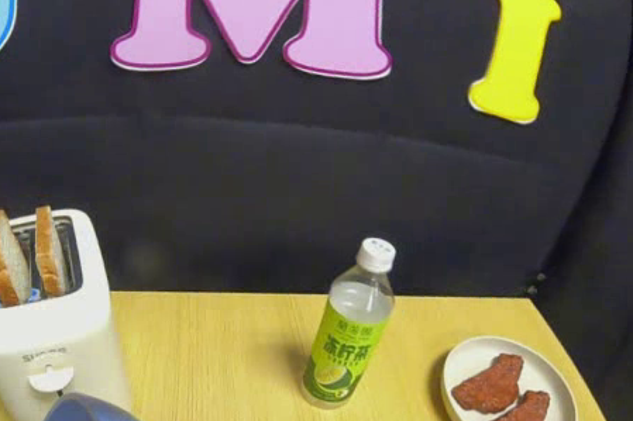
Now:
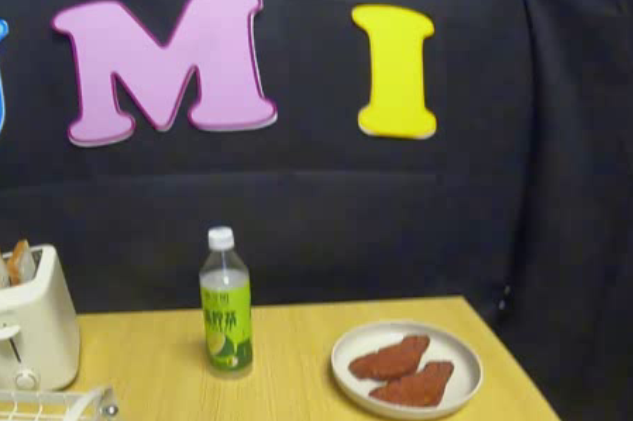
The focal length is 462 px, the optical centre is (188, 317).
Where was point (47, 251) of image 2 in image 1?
[79, 226]
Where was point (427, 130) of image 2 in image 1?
[530, 116]
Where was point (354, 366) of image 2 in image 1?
[460, 393]
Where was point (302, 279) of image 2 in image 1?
hidden
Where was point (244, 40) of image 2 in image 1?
out of view
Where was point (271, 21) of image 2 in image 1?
out of view
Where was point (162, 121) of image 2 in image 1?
[249, 51]
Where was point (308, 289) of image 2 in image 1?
hidden
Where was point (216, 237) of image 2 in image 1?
[373, 253]
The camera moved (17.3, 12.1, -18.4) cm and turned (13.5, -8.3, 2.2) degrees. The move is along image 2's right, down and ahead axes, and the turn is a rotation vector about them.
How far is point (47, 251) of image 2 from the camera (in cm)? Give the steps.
Same point in image 1: (79, 226)
Lens distortion: too large to triangulate
Estimated depth ≈ 69.7 cm
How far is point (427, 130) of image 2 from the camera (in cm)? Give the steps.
Same point in image 1: (530, 116)
Lens distortion: too large to triangulate
Estimated depth ≈ 69.9 cm
